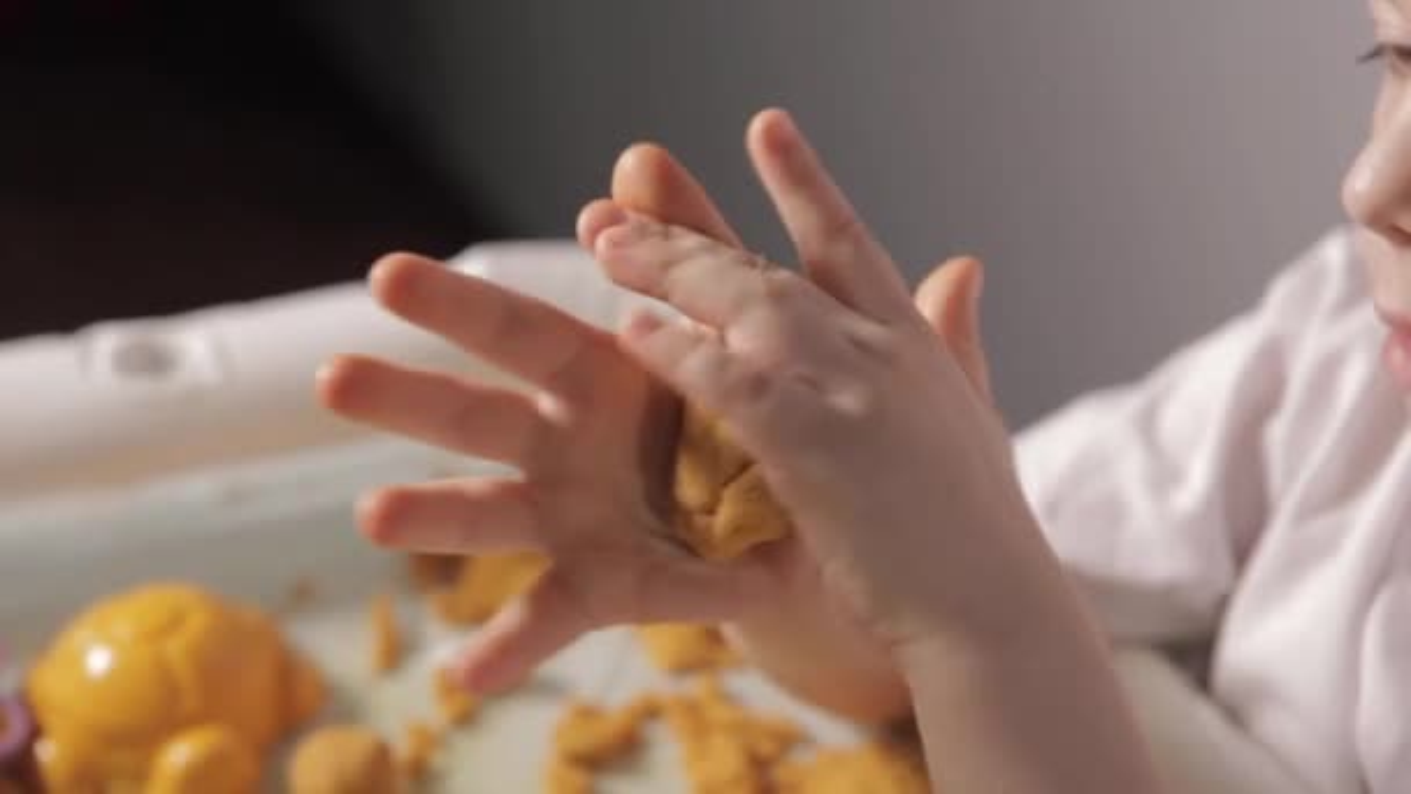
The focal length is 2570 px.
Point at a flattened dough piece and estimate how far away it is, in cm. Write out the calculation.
Position in the image: (720, 493)
Edges: (685, 407), (746, 551)
Apparent span = √((746 − 685)² + (551 − 407)²) = 156 px
Real span ≈ 3.0 cm
Depth = focal length × real span / apparent span = 2570 × 3.0 / 156 = 49.4 cm
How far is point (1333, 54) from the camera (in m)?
0.69
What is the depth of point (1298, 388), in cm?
60.3
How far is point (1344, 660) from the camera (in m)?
0.56
